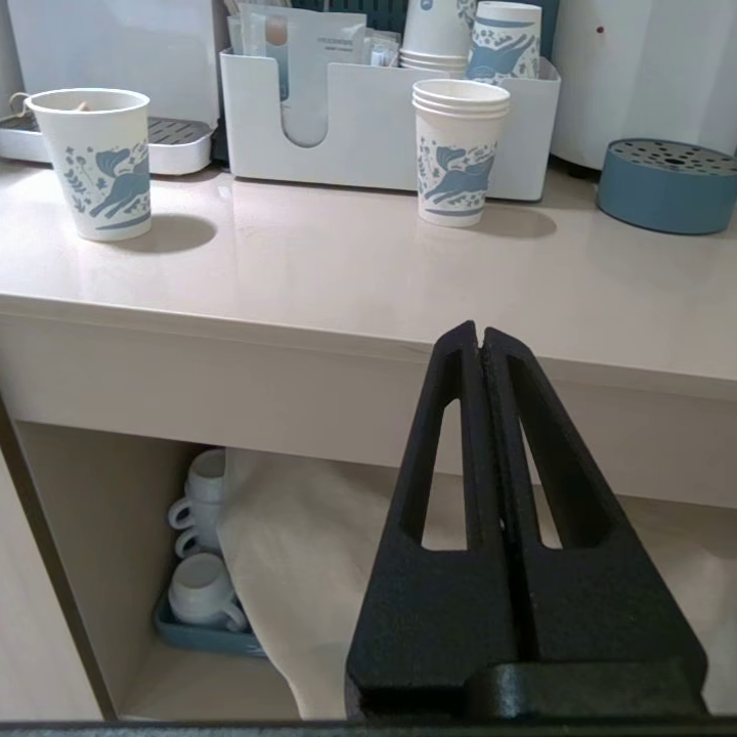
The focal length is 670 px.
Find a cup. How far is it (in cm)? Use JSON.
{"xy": [91, 119], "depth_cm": 41.7}
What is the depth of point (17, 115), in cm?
62.3
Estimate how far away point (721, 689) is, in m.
0.625
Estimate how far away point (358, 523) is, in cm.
68.4
